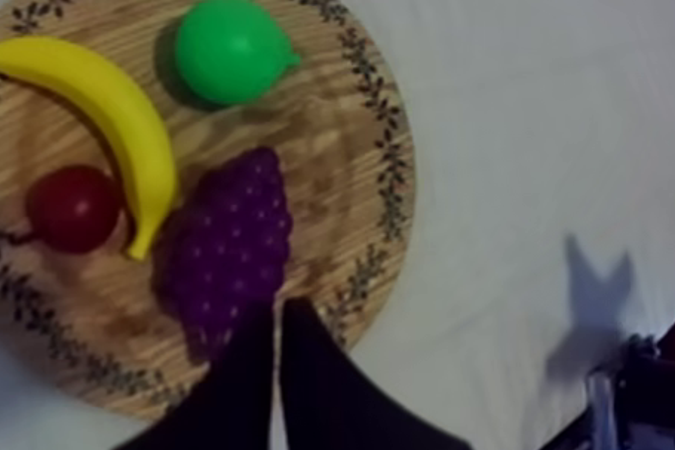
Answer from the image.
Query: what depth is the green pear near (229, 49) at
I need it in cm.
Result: 33.7 cm or so.
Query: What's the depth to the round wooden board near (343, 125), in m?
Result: Estimated at 0.413 m.
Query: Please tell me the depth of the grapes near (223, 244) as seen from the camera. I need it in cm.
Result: 32.9 cm.
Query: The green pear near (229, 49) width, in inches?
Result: Looks like 2.7 in.
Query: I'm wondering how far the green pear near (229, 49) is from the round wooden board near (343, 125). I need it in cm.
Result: Best guess: 11.4 cm.
